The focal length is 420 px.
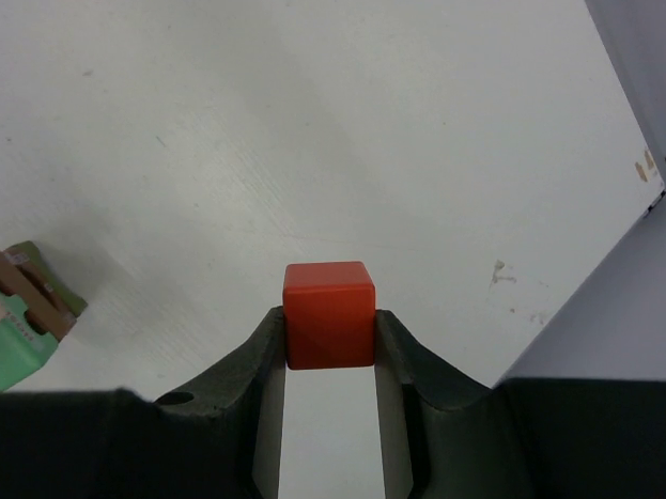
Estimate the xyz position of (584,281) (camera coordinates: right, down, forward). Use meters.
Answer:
(0.286, 0.036, 0.471)

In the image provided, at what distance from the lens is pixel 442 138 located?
15.18 inches

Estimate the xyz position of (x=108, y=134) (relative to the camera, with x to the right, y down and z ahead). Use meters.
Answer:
(-0.159, -0.082, 0.298)

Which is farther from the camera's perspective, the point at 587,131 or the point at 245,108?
the point at 587,131

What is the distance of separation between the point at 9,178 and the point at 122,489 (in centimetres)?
31.9

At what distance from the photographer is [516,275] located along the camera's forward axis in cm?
43.6

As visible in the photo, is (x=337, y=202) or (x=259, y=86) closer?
(x=259, y=86)

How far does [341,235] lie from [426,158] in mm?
106

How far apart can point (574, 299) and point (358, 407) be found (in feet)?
0.917

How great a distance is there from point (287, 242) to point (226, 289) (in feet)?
0.205

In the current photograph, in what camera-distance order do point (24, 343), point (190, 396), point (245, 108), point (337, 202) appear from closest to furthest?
point (190, 396) < point (24, 343) < point (245, 108) < point (337, 202)

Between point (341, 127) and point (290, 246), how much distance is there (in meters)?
0.109

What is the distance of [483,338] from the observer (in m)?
0.433

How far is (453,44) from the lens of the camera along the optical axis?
1.230 feet

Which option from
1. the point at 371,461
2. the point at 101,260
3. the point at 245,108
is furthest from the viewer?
the point at 371,461

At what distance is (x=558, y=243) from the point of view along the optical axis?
1.473 ft

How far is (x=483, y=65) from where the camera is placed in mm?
388

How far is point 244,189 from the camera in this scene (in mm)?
335

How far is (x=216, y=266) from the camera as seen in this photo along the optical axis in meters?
0.335

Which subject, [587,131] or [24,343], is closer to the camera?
[24,343]

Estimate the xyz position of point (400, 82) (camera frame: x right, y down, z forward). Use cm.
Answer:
(5.8, -14.4, 36.4)

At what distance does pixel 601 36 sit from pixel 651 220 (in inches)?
8.70

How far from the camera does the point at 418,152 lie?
0.381 m
